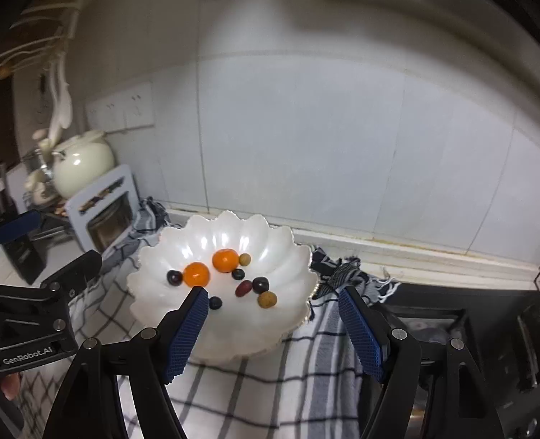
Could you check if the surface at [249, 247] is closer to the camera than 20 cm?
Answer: no
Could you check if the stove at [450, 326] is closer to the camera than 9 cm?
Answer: no
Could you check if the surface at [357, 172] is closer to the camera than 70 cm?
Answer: yes
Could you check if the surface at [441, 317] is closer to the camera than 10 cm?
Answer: no
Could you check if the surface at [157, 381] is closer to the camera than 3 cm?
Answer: no
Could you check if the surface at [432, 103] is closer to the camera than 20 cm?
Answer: no
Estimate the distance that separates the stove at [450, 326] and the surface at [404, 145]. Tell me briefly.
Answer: About 29.4 cm, straight-line.
